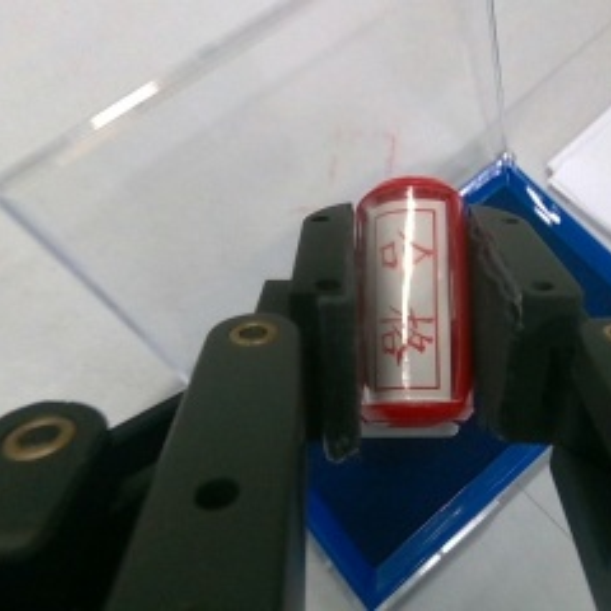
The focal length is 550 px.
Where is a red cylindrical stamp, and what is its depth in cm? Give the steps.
Pixel: (411, 215)
Edge pixels: (409, 179), (417, 425)
Size in pixels = sqrt((417 - 409)^2 + (425 - 179)^2) = 246 px
True size ≈ 4.8 cm
Depth = focal length * true size / size in pixels = 550 * 4.8 / 246 = 10.7 cm
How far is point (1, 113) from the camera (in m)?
0.23
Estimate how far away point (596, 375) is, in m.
0.07
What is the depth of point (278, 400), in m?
0.07
